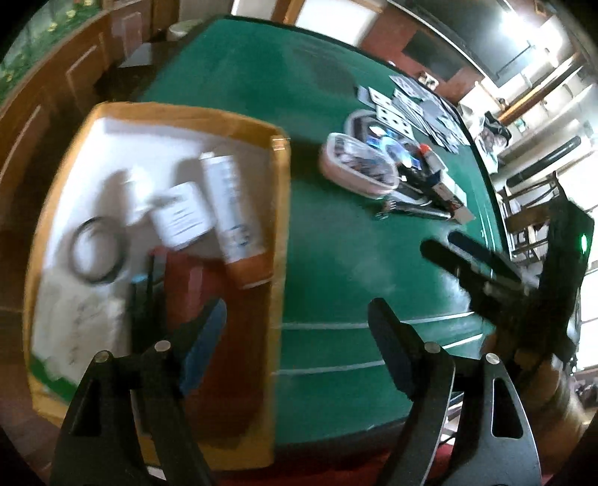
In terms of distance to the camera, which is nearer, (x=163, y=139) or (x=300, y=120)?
(x=163, y=139)

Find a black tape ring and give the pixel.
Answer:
(95, 257)

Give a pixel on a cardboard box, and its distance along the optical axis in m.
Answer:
[279,209], 0.188 m

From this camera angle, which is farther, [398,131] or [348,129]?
[398,131]

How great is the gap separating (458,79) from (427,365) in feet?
7.350

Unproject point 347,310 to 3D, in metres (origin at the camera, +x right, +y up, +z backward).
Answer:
(0.053, -0.069, -0.228)

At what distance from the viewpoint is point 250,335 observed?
170 millimetres

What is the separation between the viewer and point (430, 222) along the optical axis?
313 mm

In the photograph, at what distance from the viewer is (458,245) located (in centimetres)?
20.1

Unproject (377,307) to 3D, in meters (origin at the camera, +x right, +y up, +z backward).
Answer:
(0.038, -0.029, -0.100)

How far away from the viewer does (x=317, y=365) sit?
202mm

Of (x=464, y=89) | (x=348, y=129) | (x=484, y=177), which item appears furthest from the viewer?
(x=464, y=89)

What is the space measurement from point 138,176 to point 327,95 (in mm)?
316

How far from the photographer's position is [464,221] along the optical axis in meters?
0.337

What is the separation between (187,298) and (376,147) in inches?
12.80

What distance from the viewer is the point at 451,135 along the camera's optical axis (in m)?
0.455

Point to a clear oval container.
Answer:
(358, 168)

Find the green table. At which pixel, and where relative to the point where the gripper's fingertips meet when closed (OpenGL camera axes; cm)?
(336, 242), offset (4.4, 3.6, -11.7)

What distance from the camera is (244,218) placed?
190 millimetres

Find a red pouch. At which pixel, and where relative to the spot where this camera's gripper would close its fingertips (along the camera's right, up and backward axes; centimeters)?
(187, 291), offset (-8.4, -0.2, -3.0)

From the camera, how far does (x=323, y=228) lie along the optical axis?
0.810 feet

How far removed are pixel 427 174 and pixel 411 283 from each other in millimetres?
210

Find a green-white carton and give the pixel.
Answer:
[75, 332]
